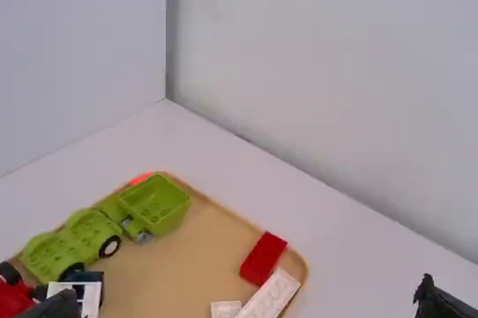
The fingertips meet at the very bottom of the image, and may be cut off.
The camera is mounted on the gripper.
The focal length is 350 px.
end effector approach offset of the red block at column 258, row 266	0.242 m
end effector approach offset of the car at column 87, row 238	0.243 m
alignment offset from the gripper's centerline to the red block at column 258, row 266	0.012 m to the right and 0.188 m down
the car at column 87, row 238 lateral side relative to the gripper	left
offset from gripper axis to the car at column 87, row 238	0.177 m to the left and 0.150 m down
